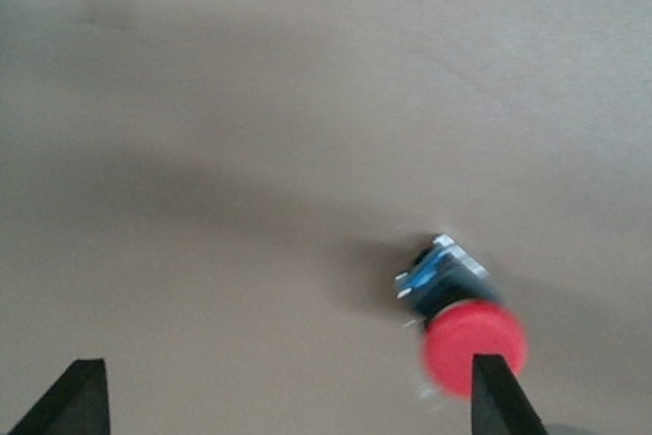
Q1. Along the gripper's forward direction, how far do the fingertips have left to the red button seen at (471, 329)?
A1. The red button seen at (471, 329): 6.5 cm.

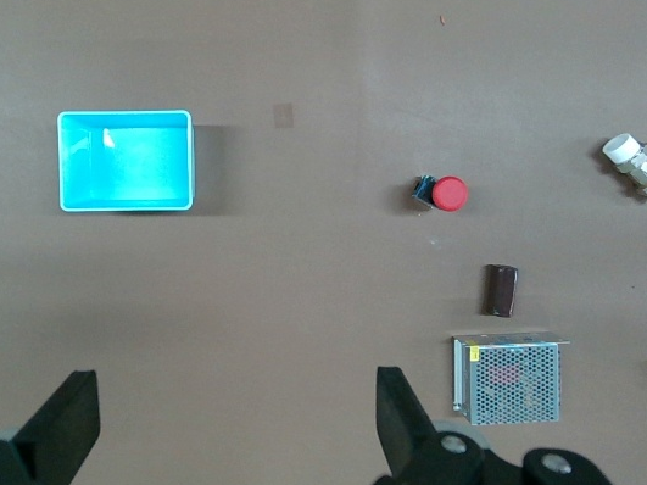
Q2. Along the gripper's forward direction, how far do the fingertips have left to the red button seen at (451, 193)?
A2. The red button seen at (451, 193): 36.1 cm.

